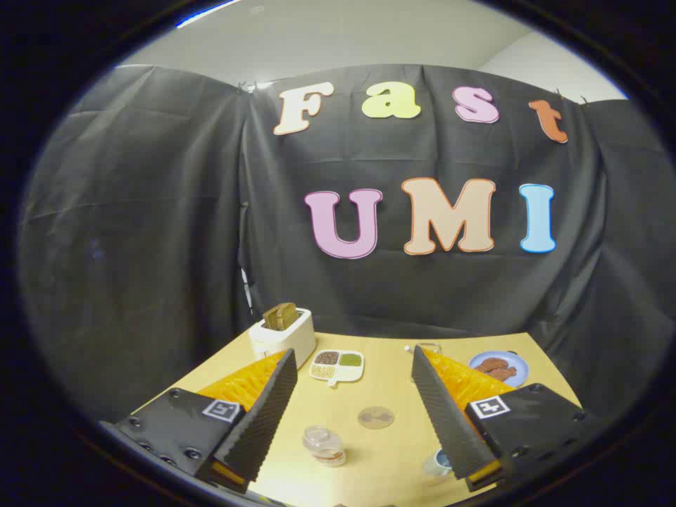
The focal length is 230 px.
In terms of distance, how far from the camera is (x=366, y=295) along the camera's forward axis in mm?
888

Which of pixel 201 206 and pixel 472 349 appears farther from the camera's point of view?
pixel 201 206

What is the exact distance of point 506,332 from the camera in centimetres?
70.0

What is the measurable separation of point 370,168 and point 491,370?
0.861 meters

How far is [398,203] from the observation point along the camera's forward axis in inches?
30.82

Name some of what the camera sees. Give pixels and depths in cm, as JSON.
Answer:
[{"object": "white toaster", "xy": [282, 336], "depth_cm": 54.2}]

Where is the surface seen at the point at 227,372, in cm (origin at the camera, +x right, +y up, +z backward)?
(-35.2, -41.2, -56.2)

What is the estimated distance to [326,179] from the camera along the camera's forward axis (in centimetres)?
85.0

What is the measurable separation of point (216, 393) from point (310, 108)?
106.4cm

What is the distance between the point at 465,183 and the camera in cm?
69.5

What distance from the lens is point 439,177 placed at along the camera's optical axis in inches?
28.36

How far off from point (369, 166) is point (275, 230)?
1.582 ft

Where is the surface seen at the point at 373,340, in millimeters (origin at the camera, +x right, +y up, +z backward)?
(120, -349, -747)

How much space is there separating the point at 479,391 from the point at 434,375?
0.087ft

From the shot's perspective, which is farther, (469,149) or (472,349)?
(469,149)

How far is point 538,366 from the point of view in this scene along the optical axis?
0.410m

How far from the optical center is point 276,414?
8.4 centimetres
